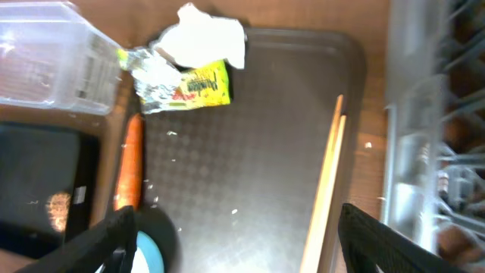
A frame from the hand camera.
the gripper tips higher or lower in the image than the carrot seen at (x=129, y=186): lower
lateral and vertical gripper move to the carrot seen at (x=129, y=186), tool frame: left 14.6 cm, then down 12.2 cm
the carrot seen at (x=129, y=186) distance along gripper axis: 19.0 cm
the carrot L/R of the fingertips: left
